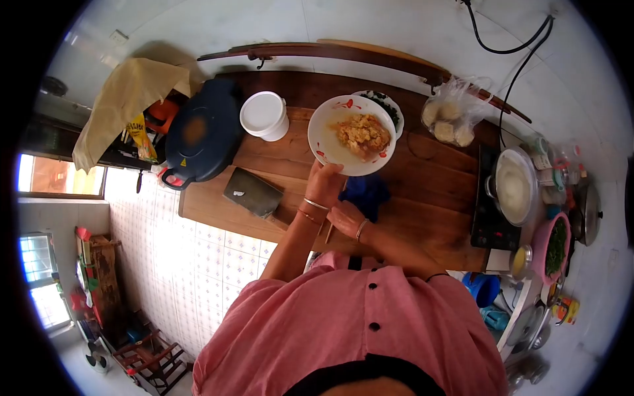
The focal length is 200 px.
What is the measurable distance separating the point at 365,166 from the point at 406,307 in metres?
0.294

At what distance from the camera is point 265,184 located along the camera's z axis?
1.978 ft

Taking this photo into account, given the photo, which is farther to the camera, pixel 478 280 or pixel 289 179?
pixel 478 280

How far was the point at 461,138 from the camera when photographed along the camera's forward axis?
555 millimetres

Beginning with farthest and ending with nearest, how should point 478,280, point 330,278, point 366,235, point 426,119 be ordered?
point 478,280 → point 426,119 → point 366,235 → point 330,278

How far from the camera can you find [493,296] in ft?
4.221

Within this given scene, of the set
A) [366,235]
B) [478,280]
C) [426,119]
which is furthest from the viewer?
[478,280]

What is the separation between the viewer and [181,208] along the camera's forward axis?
2.058 ft

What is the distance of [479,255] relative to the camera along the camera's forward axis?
0.601 meters

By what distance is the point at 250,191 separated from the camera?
602mm

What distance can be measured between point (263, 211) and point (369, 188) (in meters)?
0.319

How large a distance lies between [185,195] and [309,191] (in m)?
0.558

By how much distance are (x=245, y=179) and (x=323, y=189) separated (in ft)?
1.131

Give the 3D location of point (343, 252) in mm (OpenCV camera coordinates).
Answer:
(36, 147, 588)

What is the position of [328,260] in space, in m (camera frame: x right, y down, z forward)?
(-0.008, 0.149, 0.515)

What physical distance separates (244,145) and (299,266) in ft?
1.453

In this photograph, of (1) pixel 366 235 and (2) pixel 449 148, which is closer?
(1) pixel 366 235

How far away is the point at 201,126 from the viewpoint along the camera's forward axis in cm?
52.0

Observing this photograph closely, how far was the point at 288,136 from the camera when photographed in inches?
24.24

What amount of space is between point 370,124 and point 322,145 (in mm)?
115

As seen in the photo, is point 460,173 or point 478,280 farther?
point 478,280

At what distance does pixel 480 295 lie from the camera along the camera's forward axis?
3.945ft

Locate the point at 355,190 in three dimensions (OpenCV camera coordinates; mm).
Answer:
(66, -35, 566)
